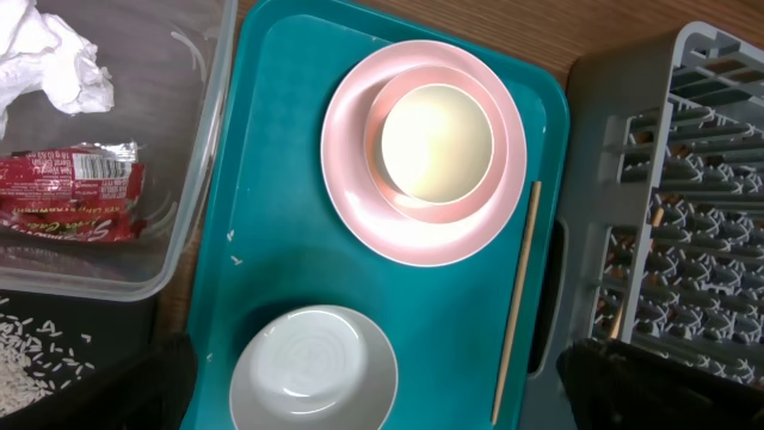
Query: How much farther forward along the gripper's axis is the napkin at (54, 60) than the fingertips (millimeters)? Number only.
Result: 178
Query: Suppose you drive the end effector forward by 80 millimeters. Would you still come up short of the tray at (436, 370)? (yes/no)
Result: Yes
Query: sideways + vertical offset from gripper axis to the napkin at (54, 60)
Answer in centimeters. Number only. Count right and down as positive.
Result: [-19.8, -5.5]
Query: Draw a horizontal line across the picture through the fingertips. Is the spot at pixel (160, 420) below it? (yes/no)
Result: Yes
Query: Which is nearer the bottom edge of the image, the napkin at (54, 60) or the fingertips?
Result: The fingertips
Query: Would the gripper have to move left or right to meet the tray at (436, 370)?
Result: right
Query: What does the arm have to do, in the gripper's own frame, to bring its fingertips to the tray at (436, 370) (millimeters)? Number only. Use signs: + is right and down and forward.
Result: [49, 215, 189]
